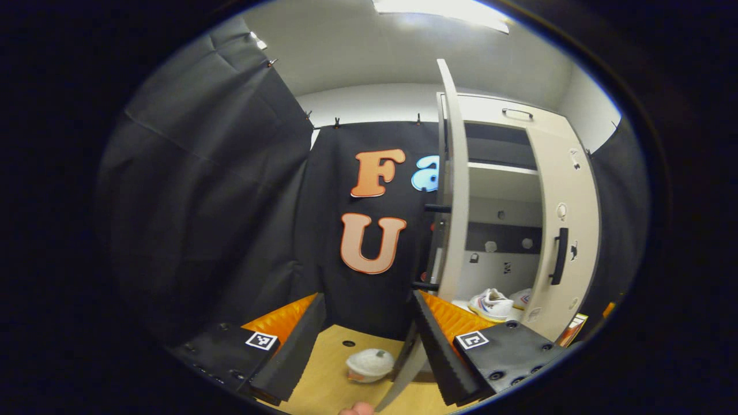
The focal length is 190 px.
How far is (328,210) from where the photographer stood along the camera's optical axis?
99.0 centimetres

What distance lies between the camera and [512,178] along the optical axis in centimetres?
38.1

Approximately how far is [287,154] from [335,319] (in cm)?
107.7

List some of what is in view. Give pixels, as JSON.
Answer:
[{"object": "table", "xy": [328, 374]}, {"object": "small white lidded bowl", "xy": [370, 364]}]

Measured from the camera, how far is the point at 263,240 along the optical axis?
2.320ft

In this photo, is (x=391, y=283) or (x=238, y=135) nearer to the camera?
(x=238, y=135)

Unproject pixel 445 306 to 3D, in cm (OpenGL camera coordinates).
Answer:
(5.6, -7.9, -10.8)

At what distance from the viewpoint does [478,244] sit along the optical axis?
529 millimetres

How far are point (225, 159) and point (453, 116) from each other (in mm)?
649

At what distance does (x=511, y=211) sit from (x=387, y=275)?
2.111ft

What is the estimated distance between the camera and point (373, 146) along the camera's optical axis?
3.300 ft

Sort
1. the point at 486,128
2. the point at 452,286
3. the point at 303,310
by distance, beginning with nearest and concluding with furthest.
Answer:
1. the point at 303,310
2. the point at 452,286
3. the point at 486,128

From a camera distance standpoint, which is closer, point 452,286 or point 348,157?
point 452,286

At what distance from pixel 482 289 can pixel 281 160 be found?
102.1cm

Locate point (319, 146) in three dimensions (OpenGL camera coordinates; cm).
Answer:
(-29.9, 45.0, -105.1)

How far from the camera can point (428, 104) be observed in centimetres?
119.4

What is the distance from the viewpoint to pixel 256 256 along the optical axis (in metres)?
0.659

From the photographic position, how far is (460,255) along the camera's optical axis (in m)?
0.150
